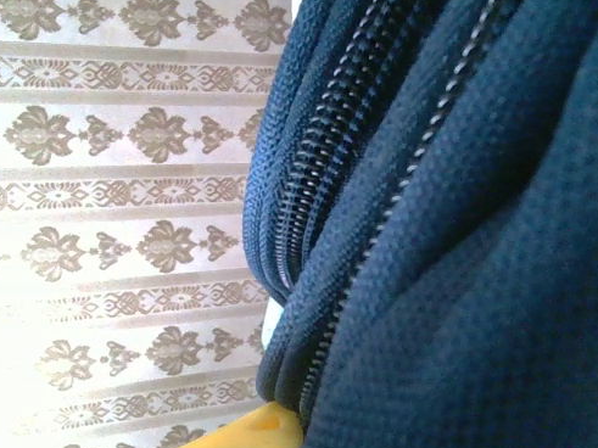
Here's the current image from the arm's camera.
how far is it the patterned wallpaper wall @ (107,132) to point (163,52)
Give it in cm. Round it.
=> 12 centimetres.
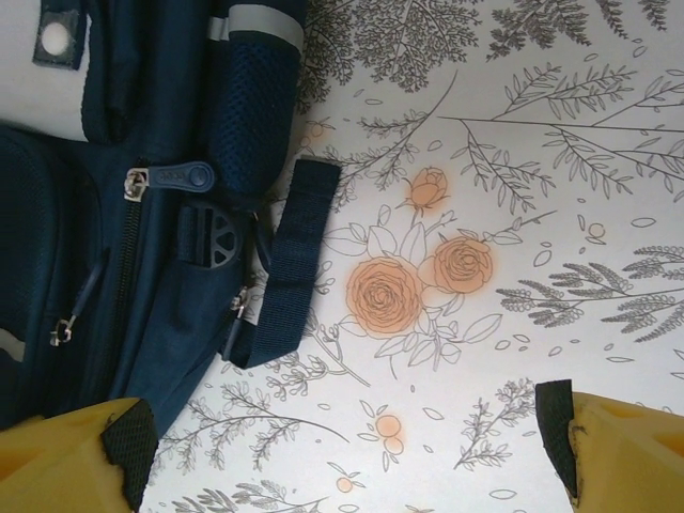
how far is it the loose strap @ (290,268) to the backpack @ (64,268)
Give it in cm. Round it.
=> 10 centimetres.
